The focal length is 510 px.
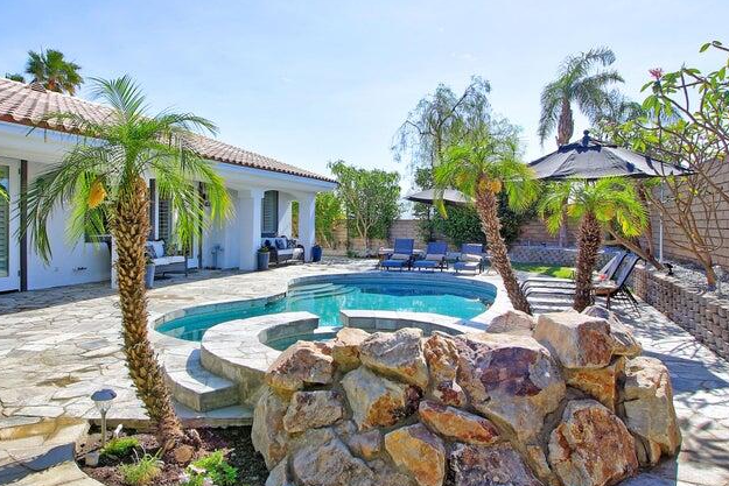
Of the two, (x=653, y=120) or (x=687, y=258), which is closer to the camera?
(x=653, y=120)

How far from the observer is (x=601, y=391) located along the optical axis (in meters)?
4.43

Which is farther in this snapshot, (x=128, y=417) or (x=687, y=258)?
(x=687, y=258)

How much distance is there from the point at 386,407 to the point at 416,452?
15.9 inches

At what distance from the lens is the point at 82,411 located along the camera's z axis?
5.02m

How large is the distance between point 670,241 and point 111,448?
17.2 metres

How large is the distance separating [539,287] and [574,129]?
19.2 m

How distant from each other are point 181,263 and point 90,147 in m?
13.8

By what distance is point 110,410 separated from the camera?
502 centimetres

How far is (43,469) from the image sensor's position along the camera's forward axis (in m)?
3.89

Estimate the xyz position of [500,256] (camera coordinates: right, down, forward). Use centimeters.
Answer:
(258, 25, 1005)

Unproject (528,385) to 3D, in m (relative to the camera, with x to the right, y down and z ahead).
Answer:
(1.29, 1.12, 4.23)

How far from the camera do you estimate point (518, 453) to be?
4075 millimetres

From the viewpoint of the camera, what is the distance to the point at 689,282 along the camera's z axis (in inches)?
428

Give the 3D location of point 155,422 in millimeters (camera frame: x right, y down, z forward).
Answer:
(-1861, 1583, 4436)

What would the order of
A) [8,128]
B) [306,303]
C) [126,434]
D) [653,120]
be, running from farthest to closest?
[306,303]
[653,120]
[8,128]
[126,434]

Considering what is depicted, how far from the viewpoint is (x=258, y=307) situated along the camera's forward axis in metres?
12.4

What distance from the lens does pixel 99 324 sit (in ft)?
29.4

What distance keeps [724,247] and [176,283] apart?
13963 mm

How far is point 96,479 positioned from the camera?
12.7ft

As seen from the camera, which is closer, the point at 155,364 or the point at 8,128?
the point at 155,364

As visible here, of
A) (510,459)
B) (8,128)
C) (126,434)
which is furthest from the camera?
(8,128)

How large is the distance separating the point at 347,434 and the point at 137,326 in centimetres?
199
